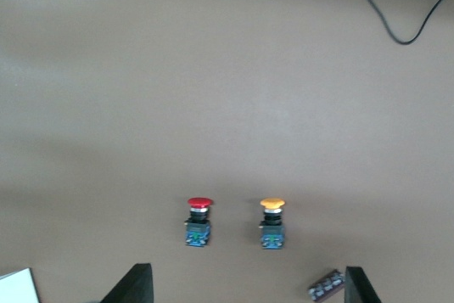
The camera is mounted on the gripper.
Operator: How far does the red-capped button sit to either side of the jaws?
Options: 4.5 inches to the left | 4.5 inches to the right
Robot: 4.5 inches to the left
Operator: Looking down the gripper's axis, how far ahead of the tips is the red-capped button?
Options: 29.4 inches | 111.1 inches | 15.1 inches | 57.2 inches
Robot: 15.1 inches
